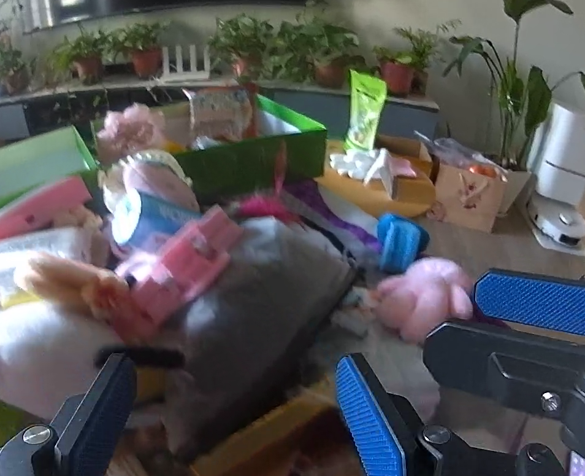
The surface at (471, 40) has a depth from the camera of 1.3 metres.
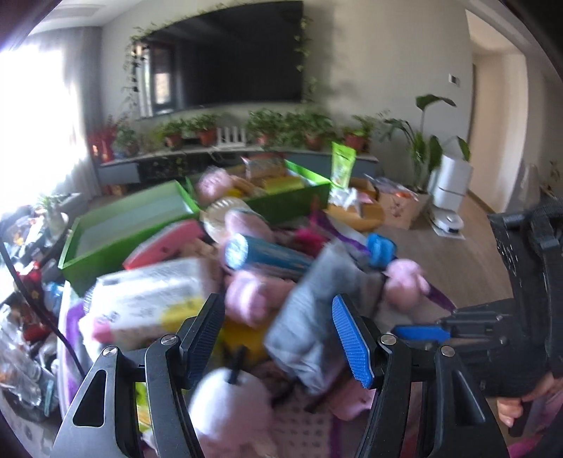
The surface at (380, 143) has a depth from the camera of 1.4 metres.
